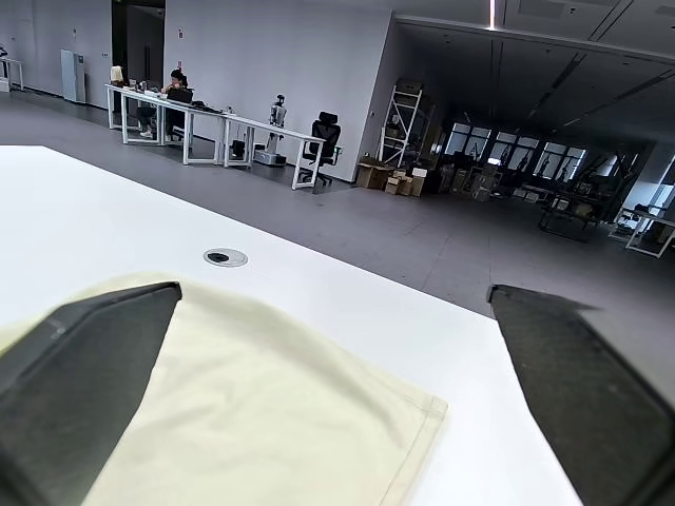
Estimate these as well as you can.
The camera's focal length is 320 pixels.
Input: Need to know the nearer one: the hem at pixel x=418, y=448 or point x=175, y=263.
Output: hem at pixel x=418, y=448
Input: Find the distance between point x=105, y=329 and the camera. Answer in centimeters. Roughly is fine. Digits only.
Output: 7
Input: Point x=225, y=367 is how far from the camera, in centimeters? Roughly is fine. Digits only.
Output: 26
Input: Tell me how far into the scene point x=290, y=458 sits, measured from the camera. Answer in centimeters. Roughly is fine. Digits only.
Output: 20
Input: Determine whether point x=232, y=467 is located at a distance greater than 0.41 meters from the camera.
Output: no
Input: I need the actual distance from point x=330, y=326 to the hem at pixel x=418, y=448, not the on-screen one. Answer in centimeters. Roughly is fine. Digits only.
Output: 15
